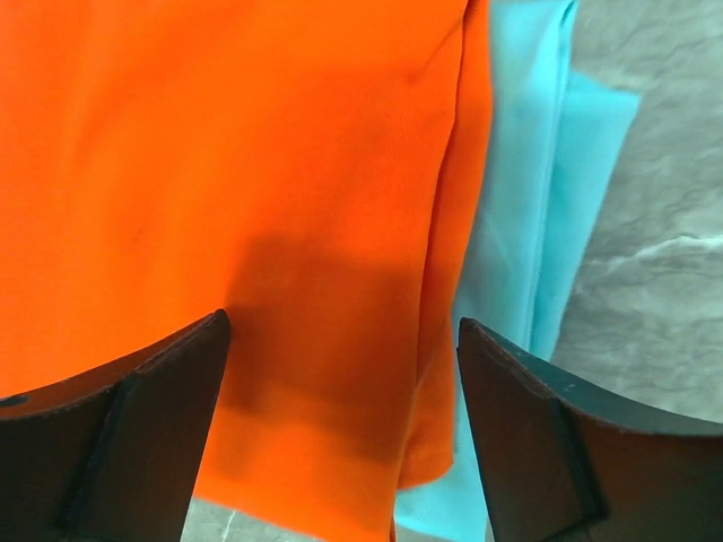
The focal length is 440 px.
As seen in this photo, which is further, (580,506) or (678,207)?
(678,207)

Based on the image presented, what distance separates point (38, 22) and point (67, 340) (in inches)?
4.84

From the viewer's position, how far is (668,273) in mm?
174

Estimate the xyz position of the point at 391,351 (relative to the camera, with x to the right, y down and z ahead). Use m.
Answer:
(0.011, 0.027, 0.152)

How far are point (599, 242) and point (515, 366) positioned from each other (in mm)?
105

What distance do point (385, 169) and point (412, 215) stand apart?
1.8cm

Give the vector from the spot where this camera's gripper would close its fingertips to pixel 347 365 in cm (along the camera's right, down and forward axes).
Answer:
(0.2, 1.4, 0.4)

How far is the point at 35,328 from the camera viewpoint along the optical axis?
0.570ft

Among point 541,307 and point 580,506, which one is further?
point 541,307

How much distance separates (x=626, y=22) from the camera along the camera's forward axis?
0.532 ft

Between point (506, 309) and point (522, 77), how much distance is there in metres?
0.080

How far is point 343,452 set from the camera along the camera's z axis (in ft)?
0.508

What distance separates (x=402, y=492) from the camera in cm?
18.2

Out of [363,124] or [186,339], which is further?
[363,124]

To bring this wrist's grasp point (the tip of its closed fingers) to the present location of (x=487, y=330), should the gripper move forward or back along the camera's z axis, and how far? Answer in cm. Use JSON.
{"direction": "back", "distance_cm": 2.0}

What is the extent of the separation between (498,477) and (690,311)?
0.411 feet

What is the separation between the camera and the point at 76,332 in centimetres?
17.1

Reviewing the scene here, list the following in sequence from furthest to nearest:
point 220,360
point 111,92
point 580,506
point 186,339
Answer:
1. point 111,92
2. point 220,360
3. point 186,339
4. point 580,506

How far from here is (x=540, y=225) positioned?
15.4 cm

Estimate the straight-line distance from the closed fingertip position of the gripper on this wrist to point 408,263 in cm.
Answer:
3.1

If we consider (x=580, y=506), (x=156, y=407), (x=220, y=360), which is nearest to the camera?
(x=580, y=506)

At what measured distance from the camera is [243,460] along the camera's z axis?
159 millimetres

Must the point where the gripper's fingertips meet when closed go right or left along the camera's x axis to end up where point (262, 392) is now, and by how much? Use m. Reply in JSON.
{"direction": "left", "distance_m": 0.029}

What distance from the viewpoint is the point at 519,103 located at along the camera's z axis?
5.78 inches

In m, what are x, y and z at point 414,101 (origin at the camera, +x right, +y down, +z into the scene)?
(0.018, -0.058, 0.147)

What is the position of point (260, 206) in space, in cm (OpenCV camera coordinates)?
(-3.5, -2.4, 15.5)

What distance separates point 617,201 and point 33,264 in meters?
0.232
